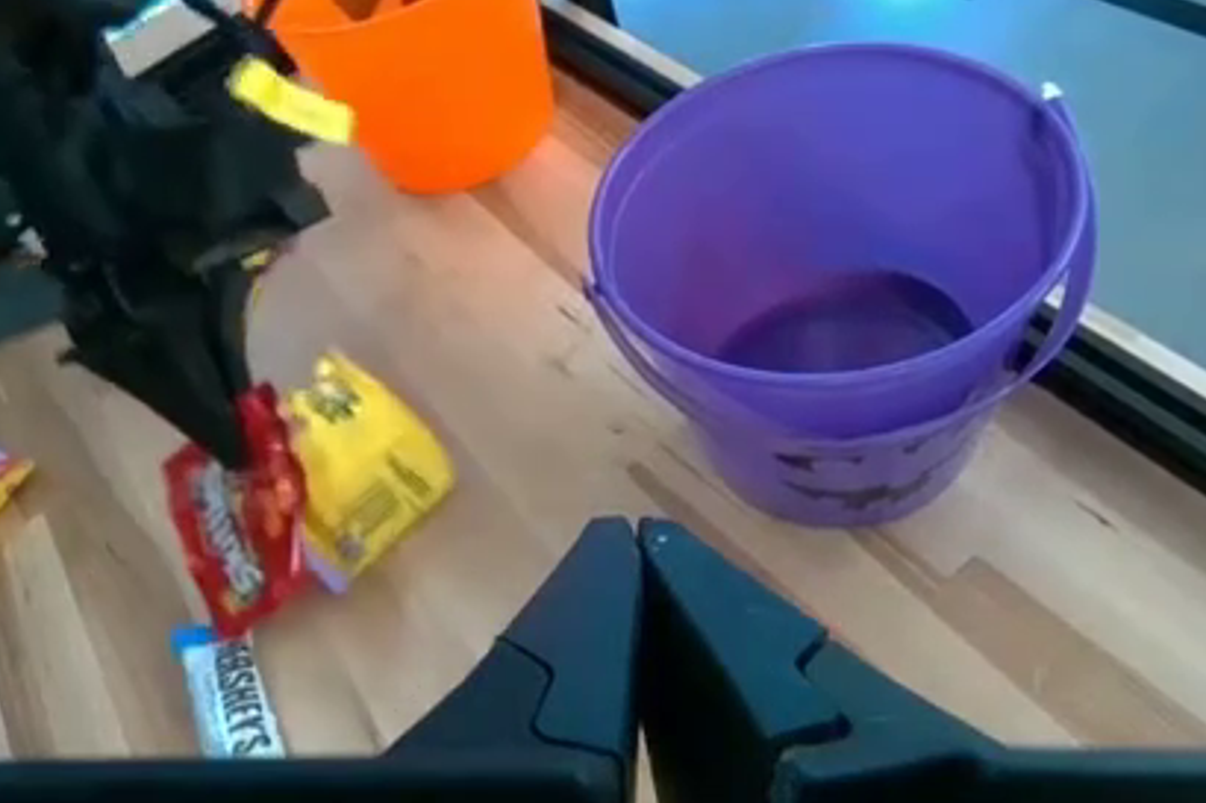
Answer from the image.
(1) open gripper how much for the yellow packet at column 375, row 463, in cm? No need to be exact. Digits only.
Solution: 7
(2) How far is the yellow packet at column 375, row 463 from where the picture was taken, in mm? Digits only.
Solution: 392
